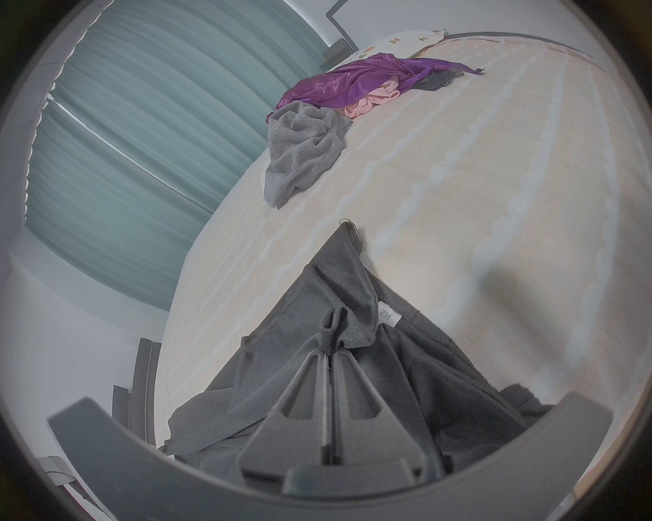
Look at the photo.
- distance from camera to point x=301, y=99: 27 centimetres.
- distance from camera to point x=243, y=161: 123 centimetres.
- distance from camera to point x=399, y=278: 13 centimetres.
